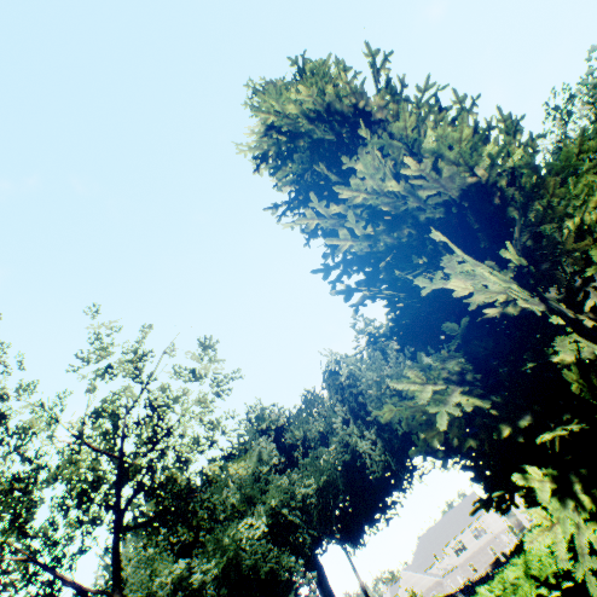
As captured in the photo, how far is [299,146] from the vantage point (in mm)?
11547

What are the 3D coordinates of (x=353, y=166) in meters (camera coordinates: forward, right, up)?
(10.56, 1.54, 3.69)

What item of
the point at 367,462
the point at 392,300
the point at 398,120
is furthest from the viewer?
the point at 367,462

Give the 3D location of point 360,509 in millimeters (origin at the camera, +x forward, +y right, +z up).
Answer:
(49087, 7908, -26365)

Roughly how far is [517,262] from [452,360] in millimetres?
2105

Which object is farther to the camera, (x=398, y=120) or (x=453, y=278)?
(x=398, y=120)

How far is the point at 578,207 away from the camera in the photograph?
6.89 meters

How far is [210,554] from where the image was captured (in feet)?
118

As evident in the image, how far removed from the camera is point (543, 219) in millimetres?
6033

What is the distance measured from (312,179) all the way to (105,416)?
15742mm

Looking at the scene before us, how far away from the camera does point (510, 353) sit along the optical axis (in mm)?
6766

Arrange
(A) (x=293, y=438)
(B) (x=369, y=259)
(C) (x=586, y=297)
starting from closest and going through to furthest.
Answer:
(C) (x=586, y=297) → (B) (x=369, y=259) → (A) (x=293, y=438)

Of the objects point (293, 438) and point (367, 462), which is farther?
point (293, 438)

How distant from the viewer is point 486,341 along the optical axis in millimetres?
6609

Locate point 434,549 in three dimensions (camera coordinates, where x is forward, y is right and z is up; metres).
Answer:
(76.82, 27.01, -49.42)

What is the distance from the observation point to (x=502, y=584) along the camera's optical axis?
20979 mm

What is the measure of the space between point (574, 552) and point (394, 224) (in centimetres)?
687

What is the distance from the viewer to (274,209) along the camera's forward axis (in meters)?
14.5

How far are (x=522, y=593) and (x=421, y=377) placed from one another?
72.2 feet

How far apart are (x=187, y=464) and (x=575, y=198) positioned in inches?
988

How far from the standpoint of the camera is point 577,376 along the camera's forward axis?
481cm

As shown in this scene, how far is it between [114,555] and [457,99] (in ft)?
82.8
